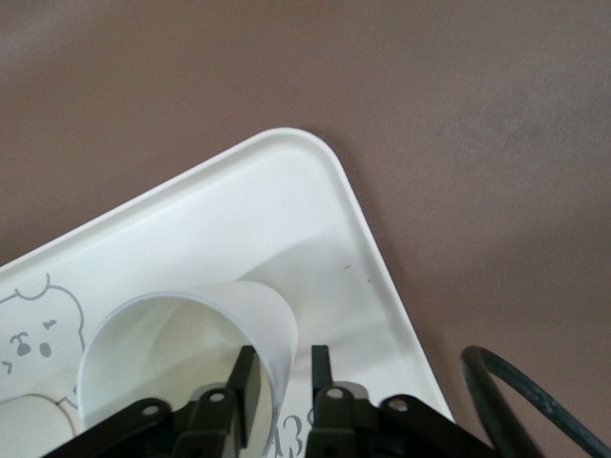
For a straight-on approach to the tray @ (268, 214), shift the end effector 0.011 m left and 0.063 m up.
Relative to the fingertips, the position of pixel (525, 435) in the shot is lower.
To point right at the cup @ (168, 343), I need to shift 0.057 m left and 0.002 m up.
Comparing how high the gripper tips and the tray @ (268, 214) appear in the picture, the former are lower.
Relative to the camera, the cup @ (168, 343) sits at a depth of 0.181 m.
